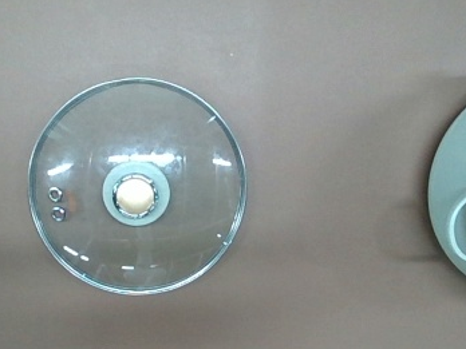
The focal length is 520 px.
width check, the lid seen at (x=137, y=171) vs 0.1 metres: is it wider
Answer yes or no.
Yes
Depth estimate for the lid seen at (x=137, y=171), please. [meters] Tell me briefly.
Somewhere near 0.545 metres.
